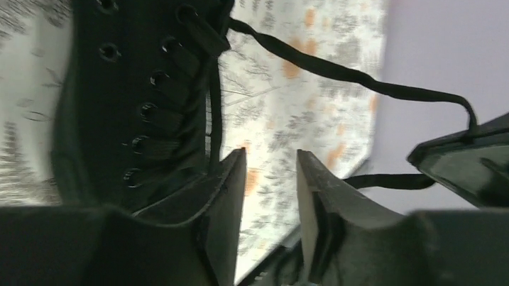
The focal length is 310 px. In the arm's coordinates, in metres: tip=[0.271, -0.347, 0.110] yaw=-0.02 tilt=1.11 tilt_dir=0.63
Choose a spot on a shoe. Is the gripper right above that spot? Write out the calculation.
Shoe: at (138, 73)
Spot straight below the gripper: (201, 138)
Offset right in the image ≈ -0.032 m
Offset up in the image ≈ 0.040 m
Image right, in the arm's axes = (cos(yaw), sin(yaw)) = (cos(-0.02), sin(-0.02)) = (1.000, -0.020)
Image up, in the arm's axes = (-sin(yaw), cos(yaw)) = (0.020, 1.000)
Move = offset right × image right + offset up × image up = -0.032 × (1.000, -0.020) + 0.040 × (0.020, 1.000) = (-0.031, 0.041) m
New position = tip + move = (0.271, -0.347) + (-0.031, 0.041) = (0.240, -0.306) m
Distance to move = √((-0.031)² + 0.041²) = 0.051 m
Lined up (within 0.02 m)? 0.051 ≥ 0.02, so no
